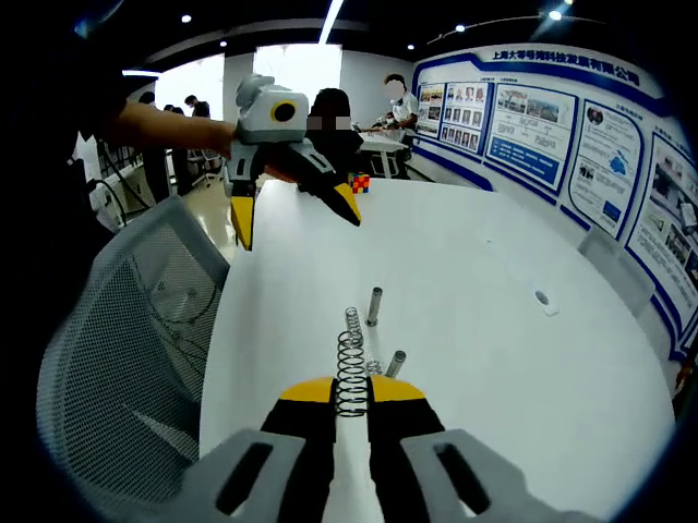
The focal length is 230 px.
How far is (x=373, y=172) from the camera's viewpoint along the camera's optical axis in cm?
236.1

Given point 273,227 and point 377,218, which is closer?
point 273,227

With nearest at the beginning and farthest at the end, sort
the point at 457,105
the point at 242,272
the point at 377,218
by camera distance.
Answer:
the point at 242,272
the point at 377,218
the point at 457,105

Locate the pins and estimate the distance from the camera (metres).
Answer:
(396,363), 0.200 metres

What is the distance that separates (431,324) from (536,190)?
7.898 ft

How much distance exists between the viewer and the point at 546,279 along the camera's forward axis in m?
0.419

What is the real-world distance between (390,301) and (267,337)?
18.1 centimetres

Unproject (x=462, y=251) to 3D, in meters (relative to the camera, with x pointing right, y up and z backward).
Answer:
(0.245, 0.041, -0.473)

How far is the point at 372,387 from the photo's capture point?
10.0 centimetres

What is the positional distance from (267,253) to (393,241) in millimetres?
252

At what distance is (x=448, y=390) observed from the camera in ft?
0.736

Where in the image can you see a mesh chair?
(131, 327)

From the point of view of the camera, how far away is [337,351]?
261 millimetres

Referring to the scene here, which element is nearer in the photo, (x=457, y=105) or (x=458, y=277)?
(x=458, y=277)

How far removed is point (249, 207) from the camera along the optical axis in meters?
0.184

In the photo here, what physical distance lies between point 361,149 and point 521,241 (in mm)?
2022

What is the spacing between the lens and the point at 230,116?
10.928 feet

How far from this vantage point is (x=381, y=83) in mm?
3523

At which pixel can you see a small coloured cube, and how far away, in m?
(362,182), 0.676 m

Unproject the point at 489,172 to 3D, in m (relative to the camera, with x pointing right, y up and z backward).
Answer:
(1.704, 1.213, -2.341)
